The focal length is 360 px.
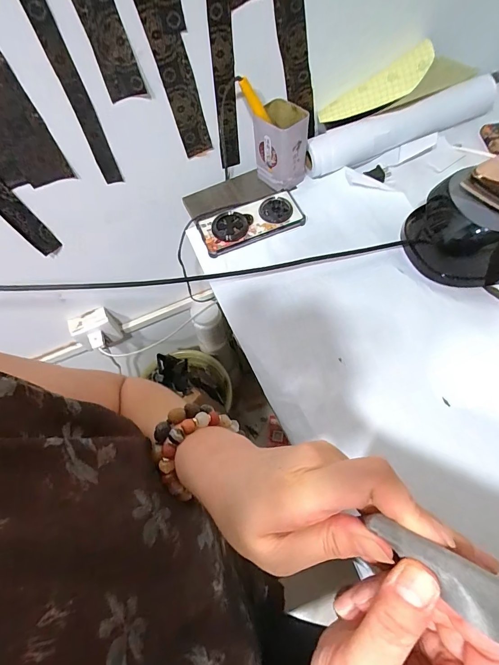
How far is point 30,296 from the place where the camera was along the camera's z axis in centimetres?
71.6

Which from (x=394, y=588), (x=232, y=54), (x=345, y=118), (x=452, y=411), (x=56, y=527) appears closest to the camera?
(x=394, y=588)

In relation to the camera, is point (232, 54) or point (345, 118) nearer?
point (232, 54)

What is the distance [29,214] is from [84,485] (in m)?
0.509

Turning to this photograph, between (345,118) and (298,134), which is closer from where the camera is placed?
(298,134)

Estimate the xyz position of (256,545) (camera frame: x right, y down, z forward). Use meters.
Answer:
(0.004, 0.109, 0.183)

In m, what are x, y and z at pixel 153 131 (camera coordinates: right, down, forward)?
(-0.148, -0.310, 0.553)

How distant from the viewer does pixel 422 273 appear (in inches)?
20.76

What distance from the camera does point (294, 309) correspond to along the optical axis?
1.713 feet

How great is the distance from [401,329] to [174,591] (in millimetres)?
392

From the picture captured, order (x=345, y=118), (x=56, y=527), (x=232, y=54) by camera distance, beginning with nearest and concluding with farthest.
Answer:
(x=56, y=527) → (x=232, y=54) → (x=345, y=118)

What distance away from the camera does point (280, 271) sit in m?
0.543

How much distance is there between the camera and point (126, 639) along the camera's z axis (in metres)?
0.192

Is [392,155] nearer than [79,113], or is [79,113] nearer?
[79,113]

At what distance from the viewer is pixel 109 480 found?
241mm

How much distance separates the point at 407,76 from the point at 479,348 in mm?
453

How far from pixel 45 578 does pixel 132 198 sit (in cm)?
57.6

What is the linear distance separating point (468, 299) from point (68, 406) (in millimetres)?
499

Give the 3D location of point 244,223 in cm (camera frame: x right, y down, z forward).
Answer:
(-0.8, -17.6, 57.9)

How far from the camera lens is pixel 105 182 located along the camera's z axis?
0.587 meters

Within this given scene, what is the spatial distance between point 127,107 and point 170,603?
1.894 ft

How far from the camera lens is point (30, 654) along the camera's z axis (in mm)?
153

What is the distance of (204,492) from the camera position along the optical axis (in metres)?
0.231
